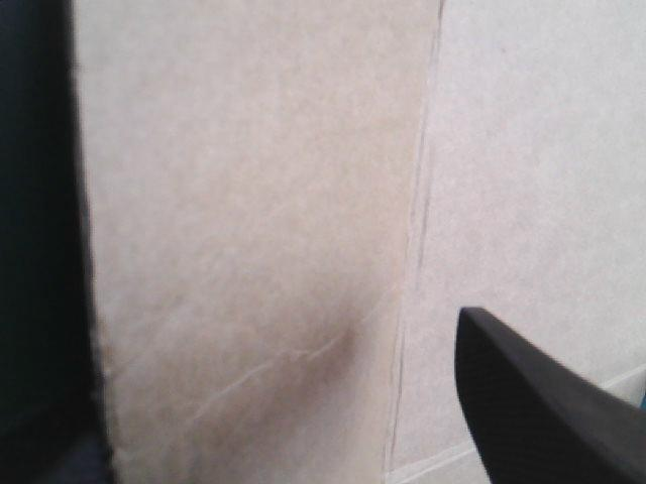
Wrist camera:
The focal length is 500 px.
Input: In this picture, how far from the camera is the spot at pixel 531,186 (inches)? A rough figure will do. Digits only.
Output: 7
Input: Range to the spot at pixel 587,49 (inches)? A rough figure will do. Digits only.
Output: 7
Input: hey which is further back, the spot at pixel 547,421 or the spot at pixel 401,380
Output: spot at pixel 401,380
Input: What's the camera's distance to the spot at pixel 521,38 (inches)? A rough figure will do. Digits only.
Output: 6
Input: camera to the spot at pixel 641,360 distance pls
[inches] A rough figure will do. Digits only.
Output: 11
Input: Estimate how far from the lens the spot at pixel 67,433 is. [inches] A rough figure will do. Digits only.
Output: 3
